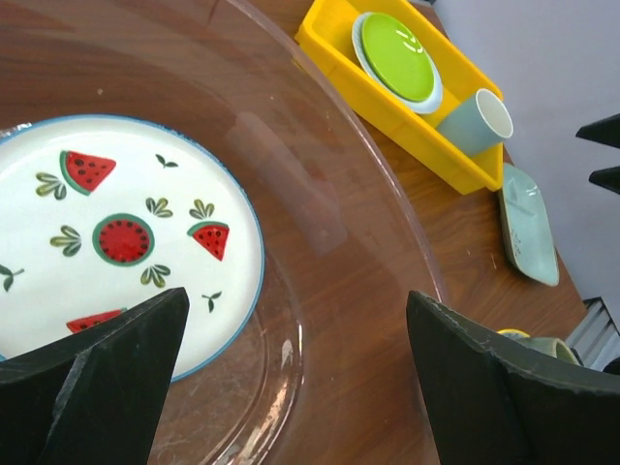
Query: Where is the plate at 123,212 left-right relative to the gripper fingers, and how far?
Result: Around 13.7 cm to the left.
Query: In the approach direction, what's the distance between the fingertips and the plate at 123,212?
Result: That'd be 12.2 cm.
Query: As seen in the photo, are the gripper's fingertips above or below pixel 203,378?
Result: In the photo, the gripper's fingertips are above pixel 203,378.
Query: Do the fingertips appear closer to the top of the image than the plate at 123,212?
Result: No.
